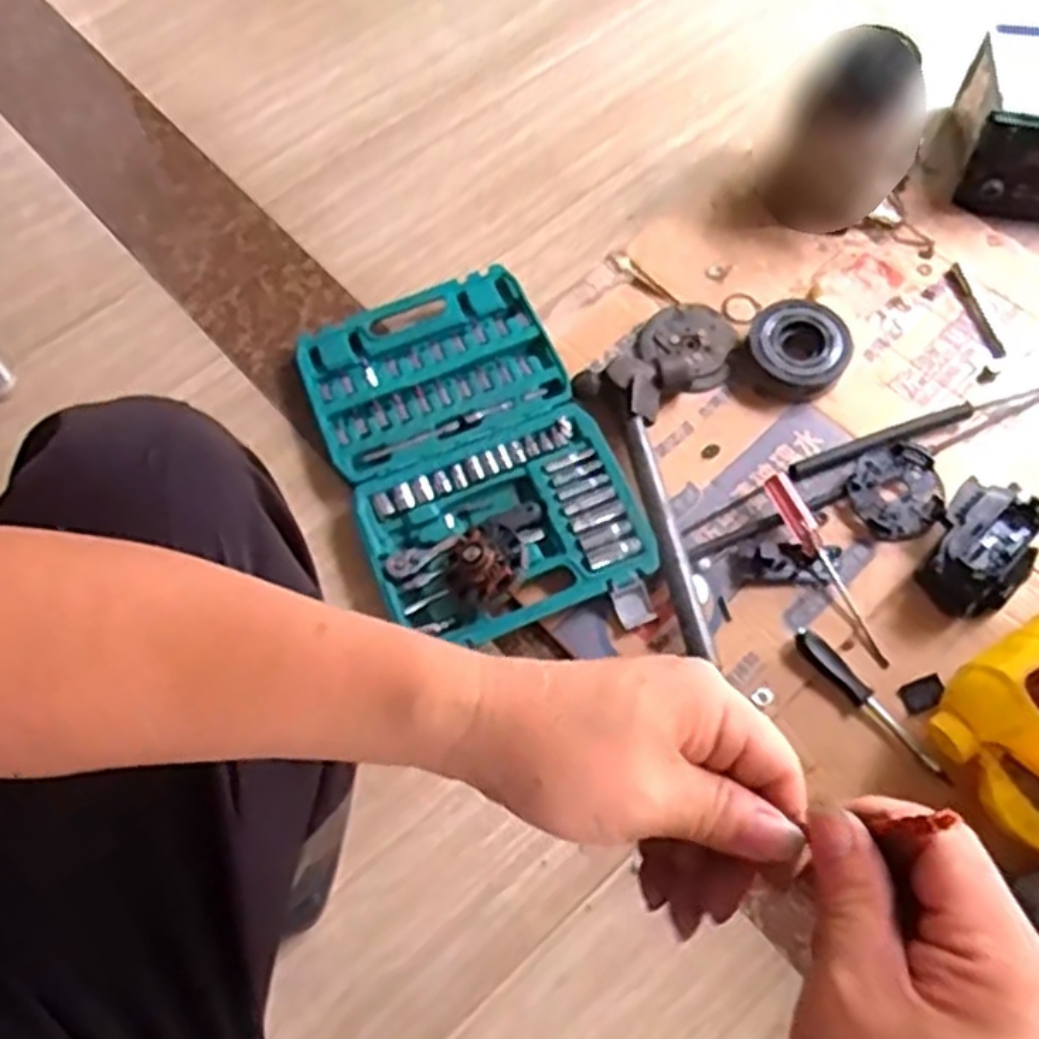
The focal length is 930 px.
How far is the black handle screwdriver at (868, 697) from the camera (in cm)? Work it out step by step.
Edge pixels: (796, 632), (944, 780)
Physical span across the line of sight ≈ 18.1 cm
Span in pixels = √((944 - 796)² + (780 - 632)²) = 209 px
Distance from the camera = focal length × physical span / span in pixels = 930 × 18.1 / 209 = 80.5 cm
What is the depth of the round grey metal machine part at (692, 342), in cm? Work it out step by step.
Edge pixels: (633, 345), (737, 345)
Physical span across the line of sight ≈ 10.9 cm
Span in pixels = 737 - 633 = 104 px
Distance from the camera = focal length × physical span / span in pixels = 930 × 10.9 / 104 = 97.5 cm
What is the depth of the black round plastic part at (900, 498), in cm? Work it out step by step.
Edge pixels: (844, 492), (944, 492)
Physical span across the line of sight ≈ 9.7 cm
Span in pixels = 944 - 844 = 100 px
Distance from the camera = focal length × physical span / span in pixels = 930 × 9.7 / 100 = 90.2 cm
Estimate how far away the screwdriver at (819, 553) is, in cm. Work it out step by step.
Edge pixels: (772, 474), (884, 667)
Physical span across the line of sight ≈ 20.7 cm
Span in pixels = √((884 - 772)² + (667 - 474)²) = 223 px
Distance from the camera = focal length × physical span / span in pixels = 930 × 20.7 / 223 = 86.3 cm
